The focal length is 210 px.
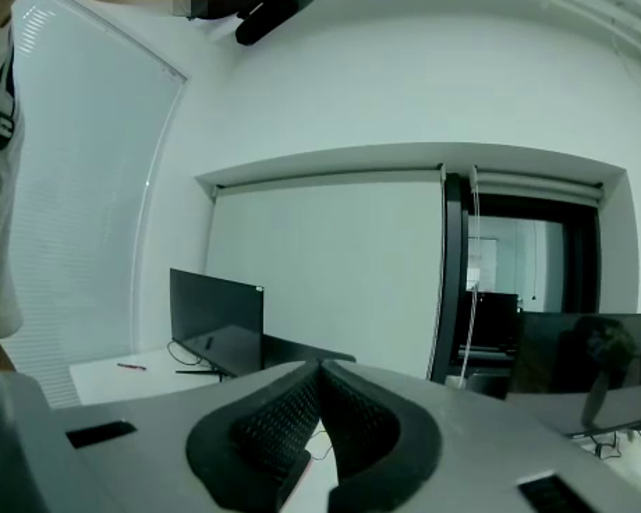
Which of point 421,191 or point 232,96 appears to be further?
point 232,96

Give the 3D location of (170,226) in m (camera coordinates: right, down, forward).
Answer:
(-0.892, -0.176, 1.079)

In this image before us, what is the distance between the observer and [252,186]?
116.4 centimetres

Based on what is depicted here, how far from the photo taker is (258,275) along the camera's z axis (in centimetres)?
108.4

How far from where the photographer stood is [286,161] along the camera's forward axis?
3.121ft

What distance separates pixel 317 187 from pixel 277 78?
783mm

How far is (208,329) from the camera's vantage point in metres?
0.77

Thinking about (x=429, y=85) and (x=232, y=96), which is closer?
(x=429, y=85)

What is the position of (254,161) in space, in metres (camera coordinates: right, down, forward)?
(-0.336, -0.485, 0.977)

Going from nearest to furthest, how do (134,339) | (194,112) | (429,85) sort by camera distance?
(429,85) < (134,339) < (194,112)

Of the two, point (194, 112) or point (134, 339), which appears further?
point (194, 112)

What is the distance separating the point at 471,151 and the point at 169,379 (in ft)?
5.29

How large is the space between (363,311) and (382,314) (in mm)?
83

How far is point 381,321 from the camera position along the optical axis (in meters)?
0.84

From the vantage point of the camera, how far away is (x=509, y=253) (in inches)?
30.90

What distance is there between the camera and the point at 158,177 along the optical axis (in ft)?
3.18

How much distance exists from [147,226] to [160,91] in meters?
0.83

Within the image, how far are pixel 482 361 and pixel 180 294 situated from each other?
1433 millimetres

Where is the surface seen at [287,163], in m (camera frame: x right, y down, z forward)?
(-0.160, -0.457, 0.969)

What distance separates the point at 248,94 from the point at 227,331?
4.549ft

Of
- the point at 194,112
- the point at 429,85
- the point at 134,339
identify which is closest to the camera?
the point at 429,85

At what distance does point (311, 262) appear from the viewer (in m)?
0.98

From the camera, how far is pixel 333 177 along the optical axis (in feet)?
3.24
